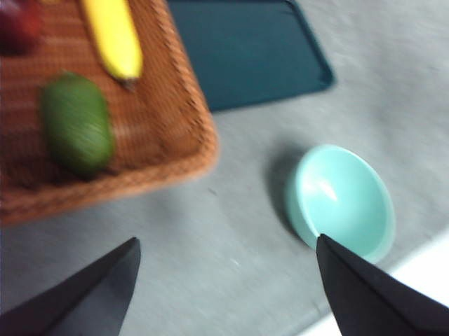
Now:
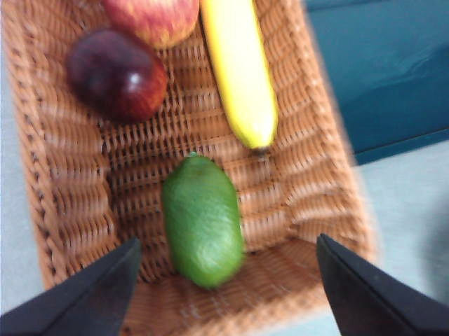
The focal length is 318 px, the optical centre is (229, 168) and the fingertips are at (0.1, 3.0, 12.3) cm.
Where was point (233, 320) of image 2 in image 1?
[115, 179]
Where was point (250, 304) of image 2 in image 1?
[126, 171]
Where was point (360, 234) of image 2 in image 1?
[205, 132]
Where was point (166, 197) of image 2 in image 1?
[46, 95]
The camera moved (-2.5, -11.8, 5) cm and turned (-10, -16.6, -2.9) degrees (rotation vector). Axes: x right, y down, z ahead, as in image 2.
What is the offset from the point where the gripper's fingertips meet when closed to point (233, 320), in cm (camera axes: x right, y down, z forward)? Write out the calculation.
Match in image 1: (115, 179)
Lens distortion: small
Corrected for the turn = (115, 179) rotated by (10, 16.6, 2.9) degrees = (212, 121)
Parallax in y = 121 - 320 = -199 px
Pixels from centre = 121 - 168 = -47 px
Depth = (focal length * move down - pixels from centre * move ahead) / parallax = (318 * (-11.8) - (-47) * 5) / (-199) = (-3752.4 - (-235)) / (-199) = -3517.4 / (-199) = 17.7 cm
Right of the camera = (x - centre x) * depth / focal length = (233 - 229) * 17.7 / 318 = 0.2 cm
Down from the camera = (y - centre y) * depth / focal length = (320 - 168) * 17.7 / 318 = 8.5 cm
From the fingertips = (right, down, depth) - fingertips = (0.2, 8.5, 17.7) - (0.1, 3.0, 12.3) = (0.1, 5.5, 5.4) cm
Between the fingers? no
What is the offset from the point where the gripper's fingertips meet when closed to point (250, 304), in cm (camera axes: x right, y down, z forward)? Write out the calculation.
Match in image 1: (126, 171)
Lens distortion: small
Corrected for the turn = (126, 171) rotated by (10, 16.6, 2.9) degrees = (222, 113)
Parallax in y = 113 - 304 = -191 px
Pixels from centre = 113 - 168 = -55 px
Depth = (focal length * move down - pixels from centre * move ahead) / parallax = (318 * (-11.8) - (-55) * 5) / (-191) = (-3752.4 - (-275)) / (-191) = -3477.4 / (-191) = 18.2 cm
Right of the camera = (x - centre x) * depth / focal length = (250 - 229) * 18.2 / 318 = 1.2 cm
Down from the camera = (y - centre y) * depth / focal length = (304 - 168) * 18.2 / 318 = 7.8 cm
From the fingertips = (right, down, depth) - fingertips = (1.2, 7.8, 18.2) - (0.1, 3.0, 12.3) = (1.1, 4.8, 5.9) cm
Between the fingers? no
